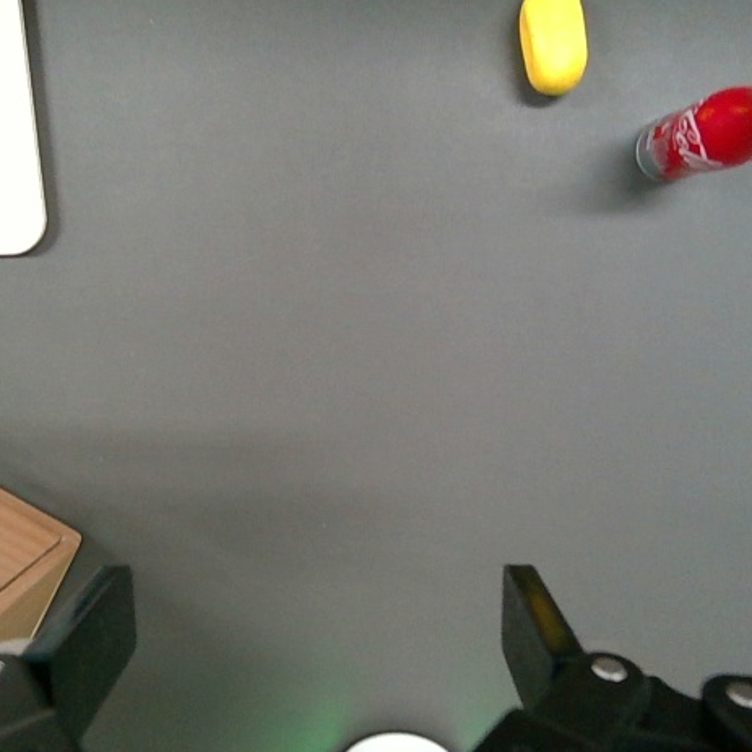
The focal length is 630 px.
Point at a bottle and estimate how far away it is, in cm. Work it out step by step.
Position in the image: (720, 133)
Edges: (716, 92), (748, 160)
Apparent size = √((748 − 716)² + (160 − 92)²) = 75 px
Real size ≈ 4.8 cm
Depth = focal length × real size ÷ apparent size = 630 × 4.8 ÷ 75 = 40.3 cm
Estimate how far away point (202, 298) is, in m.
0.57
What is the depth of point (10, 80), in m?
0.54
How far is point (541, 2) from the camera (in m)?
0.46
